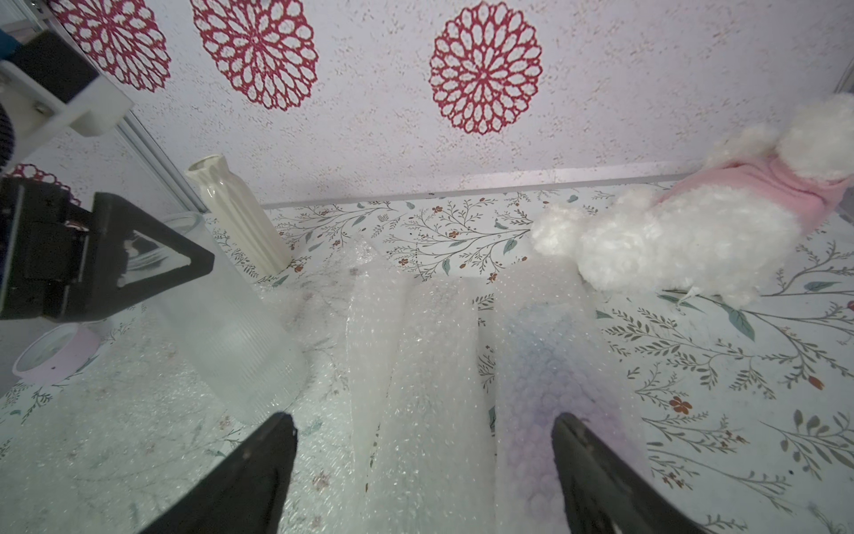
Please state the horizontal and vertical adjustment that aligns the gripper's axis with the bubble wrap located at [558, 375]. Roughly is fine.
right 9 cm, down 7 cm
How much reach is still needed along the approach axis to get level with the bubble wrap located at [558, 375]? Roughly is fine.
9 cm
